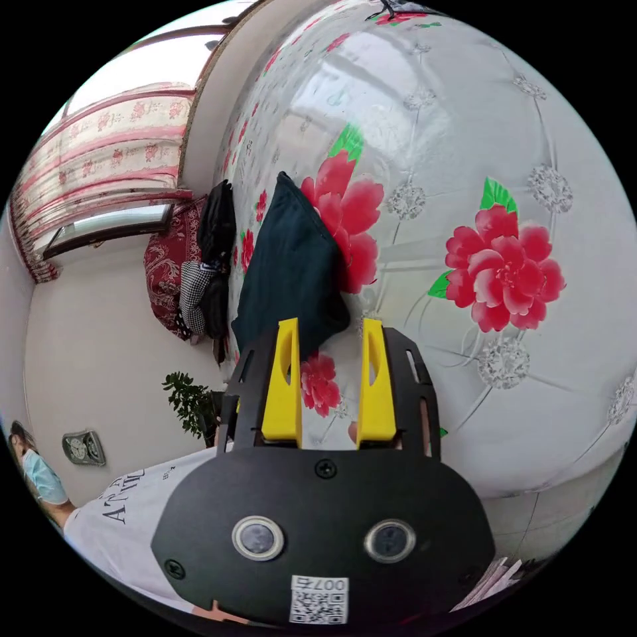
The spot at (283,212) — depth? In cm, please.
29.7
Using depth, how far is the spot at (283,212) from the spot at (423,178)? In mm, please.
251
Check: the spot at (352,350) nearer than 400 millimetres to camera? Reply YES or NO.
YES.
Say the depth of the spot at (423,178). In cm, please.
11.7
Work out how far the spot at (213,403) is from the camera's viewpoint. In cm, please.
107.5
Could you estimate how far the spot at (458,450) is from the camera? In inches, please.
4.6
